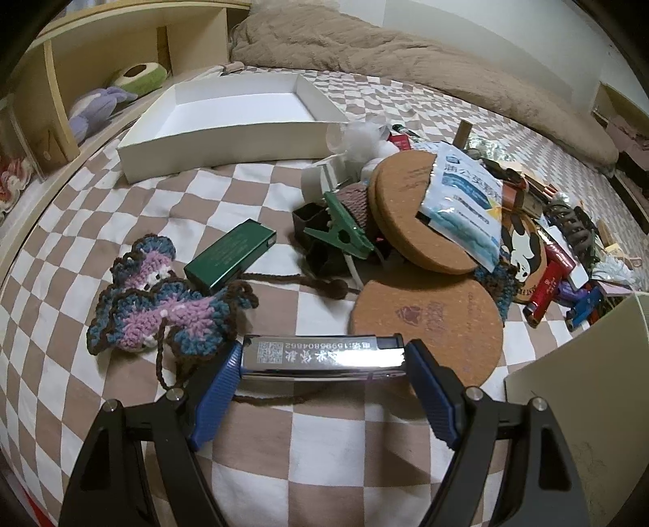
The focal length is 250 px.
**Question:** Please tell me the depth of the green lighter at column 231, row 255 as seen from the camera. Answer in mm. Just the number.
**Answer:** 159

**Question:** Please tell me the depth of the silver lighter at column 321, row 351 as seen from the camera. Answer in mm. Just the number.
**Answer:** 111

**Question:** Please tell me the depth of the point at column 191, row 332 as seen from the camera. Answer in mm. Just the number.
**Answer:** 120

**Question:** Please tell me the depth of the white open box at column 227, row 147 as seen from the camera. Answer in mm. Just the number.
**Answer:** 224

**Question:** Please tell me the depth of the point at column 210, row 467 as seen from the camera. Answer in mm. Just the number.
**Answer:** 91

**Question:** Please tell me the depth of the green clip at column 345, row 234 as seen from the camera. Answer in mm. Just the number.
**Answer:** 146

